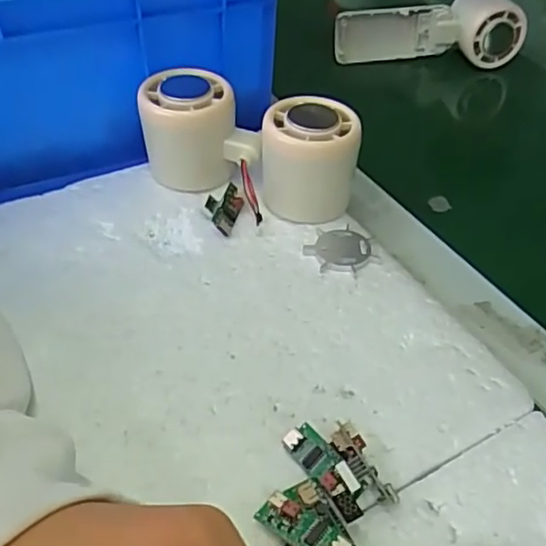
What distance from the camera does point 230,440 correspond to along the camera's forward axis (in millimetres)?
262

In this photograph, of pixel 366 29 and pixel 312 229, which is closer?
pixel 312 229

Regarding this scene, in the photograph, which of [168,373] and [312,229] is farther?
[312,229]

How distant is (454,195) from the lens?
3.202 feet

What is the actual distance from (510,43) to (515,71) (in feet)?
0.889

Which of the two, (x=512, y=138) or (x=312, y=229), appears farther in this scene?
(x=512, y=138)

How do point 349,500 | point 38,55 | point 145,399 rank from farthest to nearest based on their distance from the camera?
1. point 38,55
2. point 145,399
3. point 349,500

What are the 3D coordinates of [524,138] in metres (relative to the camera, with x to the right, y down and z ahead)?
(0.371, -0.197, 0.892)

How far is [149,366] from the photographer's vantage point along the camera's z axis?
0.291 meters

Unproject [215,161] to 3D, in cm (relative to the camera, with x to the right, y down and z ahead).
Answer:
(-3.4, -6.8, 38.3)

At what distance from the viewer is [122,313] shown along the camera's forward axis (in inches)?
12.50

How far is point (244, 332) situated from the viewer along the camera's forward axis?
30.8 cm

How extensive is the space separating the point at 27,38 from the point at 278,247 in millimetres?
171

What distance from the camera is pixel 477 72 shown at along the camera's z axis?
1.850ft

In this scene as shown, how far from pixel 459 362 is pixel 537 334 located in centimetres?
6.1

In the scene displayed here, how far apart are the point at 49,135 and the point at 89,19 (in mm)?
77

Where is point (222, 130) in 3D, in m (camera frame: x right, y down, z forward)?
(-0.029, -0.083, 0.368)

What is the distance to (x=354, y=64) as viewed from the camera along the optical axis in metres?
0.561

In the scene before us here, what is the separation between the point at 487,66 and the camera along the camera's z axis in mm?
560

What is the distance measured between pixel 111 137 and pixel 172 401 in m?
0.203

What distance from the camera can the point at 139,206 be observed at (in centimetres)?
38.1

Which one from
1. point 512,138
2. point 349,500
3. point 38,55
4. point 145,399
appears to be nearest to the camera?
point 349,500

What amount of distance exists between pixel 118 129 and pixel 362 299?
196mm
